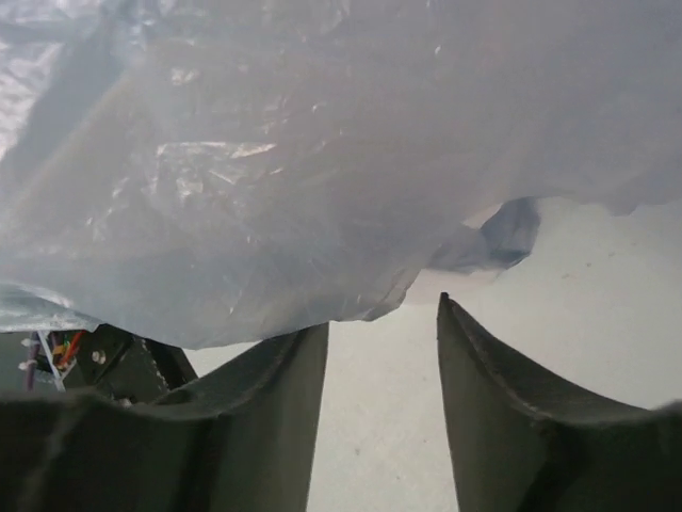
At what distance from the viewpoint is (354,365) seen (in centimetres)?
36.2

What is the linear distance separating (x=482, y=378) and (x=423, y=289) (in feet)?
0.873

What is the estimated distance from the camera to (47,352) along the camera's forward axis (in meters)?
0.570

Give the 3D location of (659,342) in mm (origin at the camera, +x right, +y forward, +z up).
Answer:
(193, 259, -53)

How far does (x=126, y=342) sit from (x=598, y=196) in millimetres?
465

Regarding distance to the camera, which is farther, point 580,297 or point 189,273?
point 580,297

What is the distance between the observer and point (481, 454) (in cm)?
8.0

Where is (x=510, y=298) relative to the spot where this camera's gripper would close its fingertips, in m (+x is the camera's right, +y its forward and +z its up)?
(0.106, 0.162, -0.013)

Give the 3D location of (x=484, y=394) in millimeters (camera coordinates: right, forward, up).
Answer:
(25, 78, -24)

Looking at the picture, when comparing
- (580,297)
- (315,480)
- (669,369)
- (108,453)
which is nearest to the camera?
(108,453)

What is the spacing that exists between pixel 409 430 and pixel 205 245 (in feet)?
0.924

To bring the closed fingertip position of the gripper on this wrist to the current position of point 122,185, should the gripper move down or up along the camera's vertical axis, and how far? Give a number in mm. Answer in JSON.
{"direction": "up", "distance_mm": 29}

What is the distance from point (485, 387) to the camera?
0.079 meters

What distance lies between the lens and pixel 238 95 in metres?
0.079

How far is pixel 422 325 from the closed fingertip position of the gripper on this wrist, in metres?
0.201

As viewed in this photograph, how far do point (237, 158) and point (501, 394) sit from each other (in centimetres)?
6.0

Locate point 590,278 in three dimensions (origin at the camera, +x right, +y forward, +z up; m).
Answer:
(0.165, 0.287, -0.015)

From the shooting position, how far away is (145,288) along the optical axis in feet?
0.299

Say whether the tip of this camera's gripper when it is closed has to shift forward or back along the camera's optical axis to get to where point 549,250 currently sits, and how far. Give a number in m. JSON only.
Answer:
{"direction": "forward", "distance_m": 0.156}

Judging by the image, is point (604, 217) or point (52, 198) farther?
point (604, 217)

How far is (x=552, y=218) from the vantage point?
30.9 centimetres

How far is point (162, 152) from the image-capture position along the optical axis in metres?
0.082

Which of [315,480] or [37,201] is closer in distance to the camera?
[37,201]

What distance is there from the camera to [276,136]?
0.081 metres

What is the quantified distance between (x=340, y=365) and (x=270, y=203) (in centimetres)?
30.0

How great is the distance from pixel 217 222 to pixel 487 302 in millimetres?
269

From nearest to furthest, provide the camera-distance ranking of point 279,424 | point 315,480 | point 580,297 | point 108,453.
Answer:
point 108,453
point 279,424
point 580,297
point 315,480
